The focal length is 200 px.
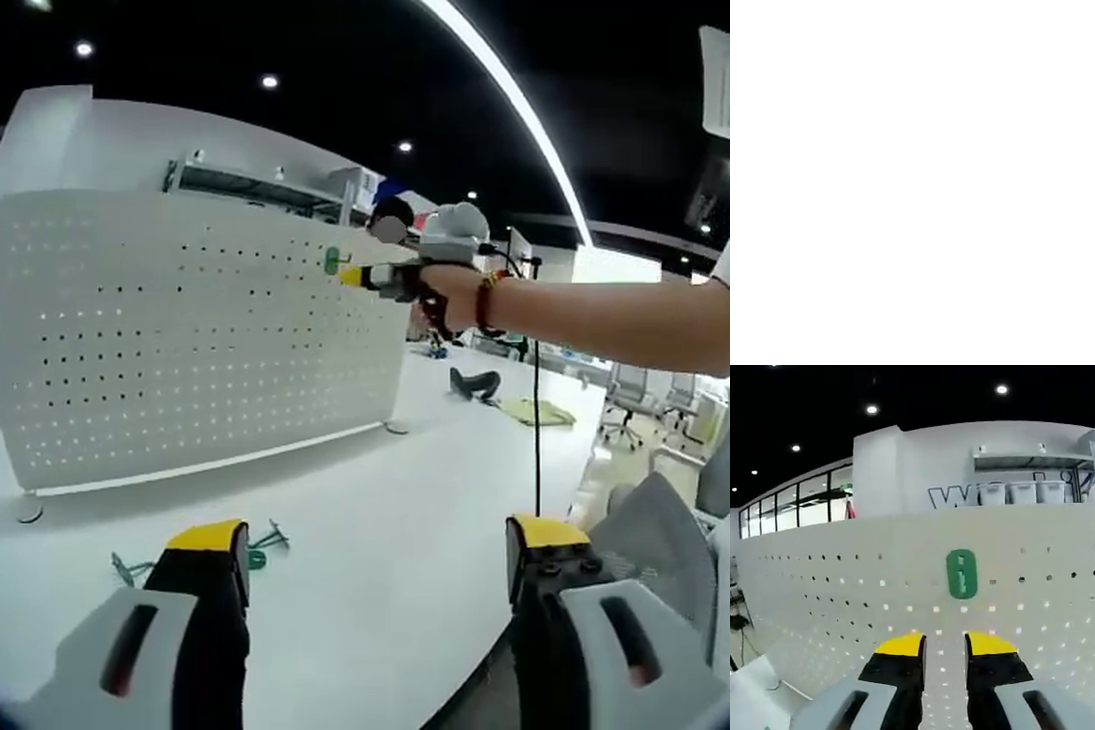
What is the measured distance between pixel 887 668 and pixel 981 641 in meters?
0.053

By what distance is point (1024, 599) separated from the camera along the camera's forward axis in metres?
0.150

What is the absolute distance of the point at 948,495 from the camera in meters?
2.515

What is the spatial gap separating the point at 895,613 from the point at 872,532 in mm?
83

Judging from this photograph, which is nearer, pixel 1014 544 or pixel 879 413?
pixel 1014 544

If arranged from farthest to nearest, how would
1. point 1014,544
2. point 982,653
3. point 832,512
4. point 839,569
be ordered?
point 832,512, point 839,569, point 1014,544, point 982,653

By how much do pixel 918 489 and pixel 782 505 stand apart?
3851 millimetres

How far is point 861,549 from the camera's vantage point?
0.642ft

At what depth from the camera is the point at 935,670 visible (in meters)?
0.190

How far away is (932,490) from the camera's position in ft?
8.435

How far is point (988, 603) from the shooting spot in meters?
0.161

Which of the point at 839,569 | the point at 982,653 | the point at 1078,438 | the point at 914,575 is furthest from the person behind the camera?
the point at 1078,438

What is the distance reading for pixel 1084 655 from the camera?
0.132 meters

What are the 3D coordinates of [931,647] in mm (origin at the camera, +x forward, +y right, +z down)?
(186, 16, 103)

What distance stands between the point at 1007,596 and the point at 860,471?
2.837 meters

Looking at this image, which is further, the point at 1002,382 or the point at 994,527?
the point at 1002,382

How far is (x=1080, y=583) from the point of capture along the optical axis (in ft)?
0.426

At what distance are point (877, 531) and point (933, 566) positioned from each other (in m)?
0.062

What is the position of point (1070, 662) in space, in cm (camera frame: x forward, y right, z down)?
(13.8, 16.7, 13.3)

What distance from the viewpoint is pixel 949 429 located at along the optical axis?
7.871 feet

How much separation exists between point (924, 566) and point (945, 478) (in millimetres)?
2537

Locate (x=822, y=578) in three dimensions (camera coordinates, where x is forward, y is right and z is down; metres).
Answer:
(0.222, -0.110, 0.037)

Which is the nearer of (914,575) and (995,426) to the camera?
(914,575)
